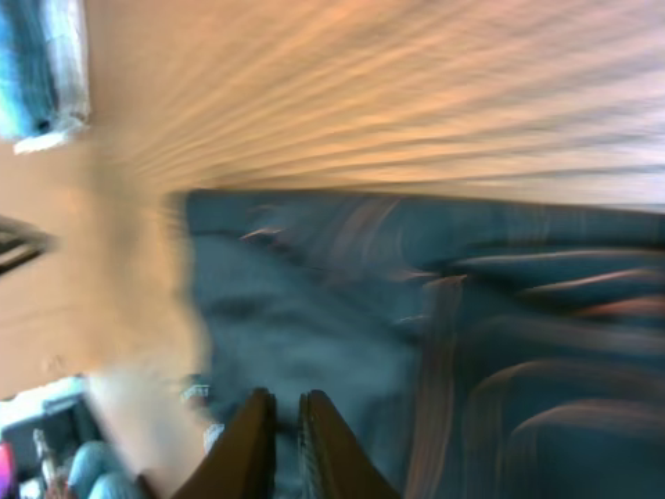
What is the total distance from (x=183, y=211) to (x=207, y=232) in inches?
1.41

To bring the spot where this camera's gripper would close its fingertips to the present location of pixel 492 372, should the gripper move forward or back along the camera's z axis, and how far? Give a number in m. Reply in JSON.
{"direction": "forward", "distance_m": 0.051}

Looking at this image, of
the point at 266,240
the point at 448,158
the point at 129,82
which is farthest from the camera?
the point at 129,82

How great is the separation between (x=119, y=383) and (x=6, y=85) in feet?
1.32

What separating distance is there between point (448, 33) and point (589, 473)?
0.14m

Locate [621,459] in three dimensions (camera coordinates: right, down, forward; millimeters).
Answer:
(72, 52, 120)

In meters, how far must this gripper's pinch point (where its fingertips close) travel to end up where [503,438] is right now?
0.08

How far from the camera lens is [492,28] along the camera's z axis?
5.54 inches

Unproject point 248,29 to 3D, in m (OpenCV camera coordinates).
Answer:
(-0.045, -0.117, 0.236)

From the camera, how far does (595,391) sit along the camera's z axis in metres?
0.13

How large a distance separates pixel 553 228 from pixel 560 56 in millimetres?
47

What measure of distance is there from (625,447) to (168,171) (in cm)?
32.8

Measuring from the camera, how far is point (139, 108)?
379 millimetres

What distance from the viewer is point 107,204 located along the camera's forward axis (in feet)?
1.67

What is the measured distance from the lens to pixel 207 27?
26.8 centimetres

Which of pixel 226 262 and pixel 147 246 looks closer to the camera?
pixel 226 262

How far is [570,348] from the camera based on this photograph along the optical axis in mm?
131

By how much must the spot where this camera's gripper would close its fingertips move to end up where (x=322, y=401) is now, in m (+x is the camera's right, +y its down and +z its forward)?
(0.008, -0.006, -0.010)

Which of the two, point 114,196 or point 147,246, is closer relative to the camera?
point 147,246

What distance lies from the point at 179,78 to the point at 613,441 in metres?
0.31

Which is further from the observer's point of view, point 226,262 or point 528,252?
point 226,262

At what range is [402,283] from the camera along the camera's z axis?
0.17 metres

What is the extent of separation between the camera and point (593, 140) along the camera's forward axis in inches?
4.95

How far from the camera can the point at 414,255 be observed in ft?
0.54

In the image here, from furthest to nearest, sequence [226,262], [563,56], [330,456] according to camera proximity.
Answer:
[226,262] > [563,56] > [330,456]

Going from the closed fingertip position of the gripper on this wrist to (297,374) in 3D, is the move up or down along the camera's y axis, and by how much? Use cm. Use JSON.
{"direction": "down", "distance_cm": 2.7}

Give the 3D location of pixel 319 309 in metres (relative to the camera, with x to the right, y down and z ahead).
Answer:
(-0.006, 0.027, 0.201)
